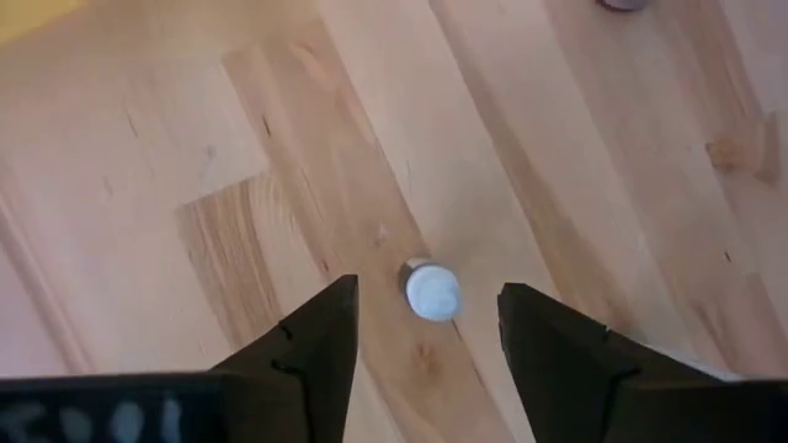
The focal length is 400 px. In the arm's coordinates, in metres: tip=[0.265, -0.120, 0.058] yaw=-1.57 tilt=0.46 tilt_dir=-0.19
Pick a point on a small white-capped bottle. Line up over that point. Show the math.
Small white-capped bottle: pixel (432, 292)
Spot straight below the gripper: (423, 290)
Error right in the image ≈ 0.003 m
Error up in the image ≈ -0.001 m
Image right, in the arm's axes = (cos(yaw), sin(yaw)) = (cos(-1.57), sin(-1.57)) = (0.001, -1.000)
Image up, in the arm's axes = (-sin(yaw), cos(yaw)) = (1.000, 0.001)
Move = error right · image right + error up · image up = 0.003 · (0.001, -1.000) + (-0.001) · (1.000, 0.001) = (-0.001, -0.003) m
Target = tip + move = (0.265, -0.120) + (-0.001, -0.003) = (0.264, -0.123) m
Distance to move = √((-0.001)² + (-0.003)²) = 0.003 m
Lined up before the move (within 0.02 m)? 0.003 < 0.02, so yes
